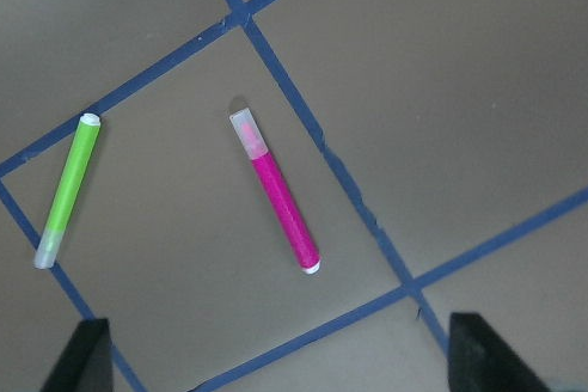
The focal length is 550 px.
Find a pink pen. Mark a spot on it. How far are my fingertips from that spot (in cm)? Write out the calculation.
Where the fingertips would meet: at (277, 331), depth ~ 16.0 cm
Pink pen: at (306, 252), depth ~ 41.4 cm
Ahead = object depth - fingertip depth = 41.4 - 16.0 = 25.4 cm
Right of the fingertips ~ 3.9 cm
Down from the fingertips ~ 3.6 cm
Distance = sqrt(ahead**2 + right**2 + down**2) = sqrt(25.4**2 + 3.9**2 + 3.6**2) = 25.9 cm
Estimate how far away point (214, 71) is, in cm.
40.5
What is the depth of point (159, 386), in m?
0.47
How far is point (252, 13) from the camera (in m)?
0.39
